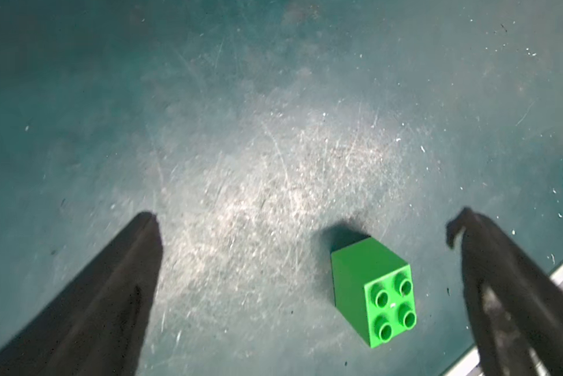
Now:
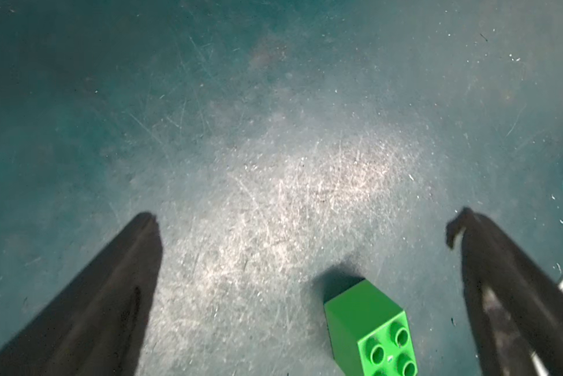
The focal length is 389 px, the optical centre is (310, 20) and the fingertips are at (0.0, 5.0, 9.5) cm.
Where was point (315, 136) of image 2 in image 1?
[337, 95]
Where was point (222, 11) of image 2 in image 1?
out of view
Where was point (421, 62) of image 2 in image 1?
[442, 41]
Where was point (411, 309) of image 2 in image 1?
[413, 268]
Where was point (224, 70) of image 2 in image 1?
[260, 20]
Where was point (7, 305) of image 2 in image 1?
[47, 202]
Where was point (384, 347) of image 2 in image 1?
[388, 293]
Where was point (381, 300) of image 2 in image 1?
[387, 254]
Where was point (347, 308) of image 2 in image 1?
[353, 258]
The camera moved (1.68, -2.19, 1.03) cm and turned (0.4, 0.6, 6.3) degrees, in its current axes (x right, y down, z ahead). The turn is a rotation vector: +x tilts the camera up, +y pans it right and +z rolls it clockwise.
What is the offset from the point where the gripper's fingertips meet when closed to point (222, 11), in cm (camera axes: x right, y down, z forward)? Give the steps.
Same point in image 1: out of view, so can't triangulate
Depth by eye ≈ 22.3 cm
Right of the camera = (x - centre x) · depth / focal length = (222 - 310) · 22.3 / 389 = -5.0 cm
Down from the camera = (y - centre y) · depth / focal length = (11 - 20) · 22.3 / 389 = -0.5 cm
From the fingertips = (right, down, depth) - fingertips = (-5.0, -0.5, 22.3) - (0.0, 5.0, 9.5) = (-5.0, -5.5, 12.8) cm
Between the fingers? no
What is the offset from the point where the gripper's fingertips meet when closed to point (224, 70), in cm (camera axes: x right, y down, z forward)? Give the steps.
Same point in image 1: (260, 20)
Lens distortion: small, but non-square pixels can throw off triangulation
Depth by eye ≈ 21.9 cm
Right of the camera ≈ -4.8 cm
Down from the camera ≈ 2.6 cm
From the fingertips = (right, down, depth) - fingertips = (-4.8, 2.6, 21.9) - (0.0, 5.0, 9.5) = (-4.8, -2.4, 12.4) cm
Between the fingers? no
